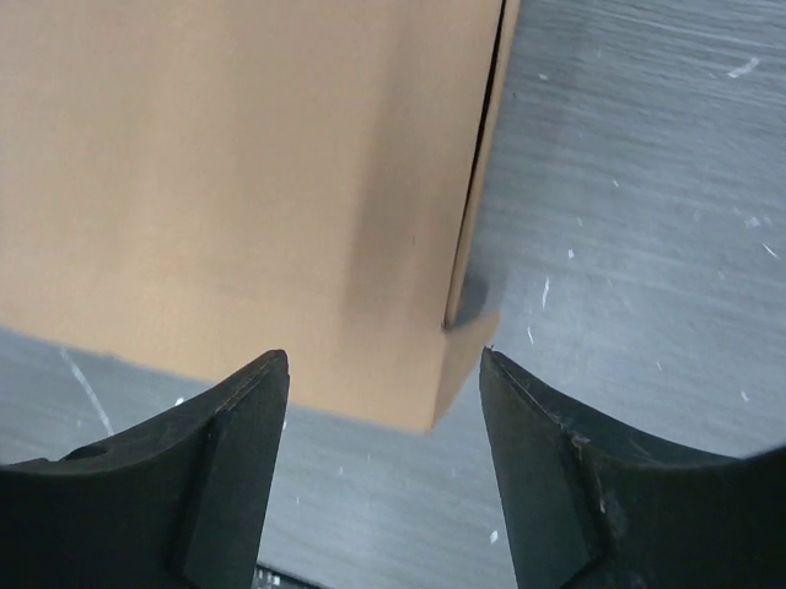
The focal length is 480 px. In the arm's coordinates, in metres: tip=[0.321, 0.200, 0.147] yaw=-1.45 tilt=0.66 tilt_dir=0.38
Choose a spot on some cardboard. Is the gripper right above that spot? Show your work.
Cardboard: at (238, 178)
Going straight down, the gripper lands at: (410, 305)
Offset right in the image ≈ -0.076 m
Offset up in the image ≈ 0.055 m
Image right, in the arm's axes = (cos(yaw), sin(yaw)) = (cos(-1.45), sin(-1.45)) = (0.121, -0.993)
Image up, in the arm's axes = (-sin(yaw), cos(yaw)) = (0.993, 0.121)
Move = offset right × image right + offset up × image up = -0.076 × (0.121, -0.993) + 0.055 × (0.993, 0.121) = (0.045, 0.082) m
New position = tip + move = (0.321, 0.200) + (0.045, 0.082) = (0.366, 0.282) m
Distance to move = √(0.045² + 0.082²) = 0.094 m
Lined up (within 0.02 m)? 0.094 ≥ 0.02, so no
